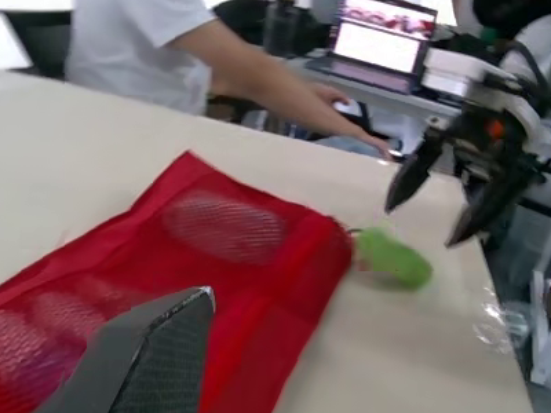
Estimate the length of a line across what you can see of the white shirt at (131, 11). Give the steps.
Actual span ≈ 24.4 cm
Edges: (75, 5), (210, 21)
Apparent span = √((210 − 75)² + (21 − 5)²) = 136 px
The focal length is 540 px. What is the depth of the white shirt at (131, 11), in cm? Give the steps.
Distance from the camera = focal length × actual span / apparent span = 540 × 24.4 / 136 = 96.9 cm
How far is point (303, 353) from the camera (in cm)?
33.0
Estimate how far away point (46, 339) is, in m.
0.261
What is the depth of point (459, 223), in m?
0.407
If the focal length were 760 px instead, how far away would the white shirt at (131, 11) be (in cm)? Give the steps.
Distance from the camera = focal length × actual span / apparent span = 760 × 24.4 / 136 = 136.4 cm
